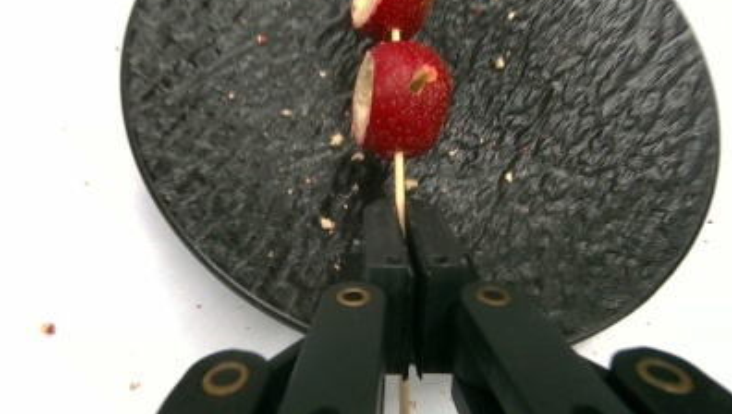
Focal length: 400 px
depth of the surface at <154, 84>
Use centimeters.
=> About 12.7 cm
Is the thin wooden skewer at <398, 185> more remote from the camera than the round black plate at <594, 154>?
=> No
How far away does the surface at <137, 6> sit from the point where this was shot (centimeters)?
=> About 13.3 cm
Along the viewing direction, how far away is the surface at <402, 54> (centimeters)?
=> About 9.4 cm
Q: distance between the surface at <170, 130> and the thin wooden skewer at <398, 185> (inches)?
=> About 2.9 in
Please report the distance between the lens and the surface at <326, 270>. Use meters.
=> About 0.117 m
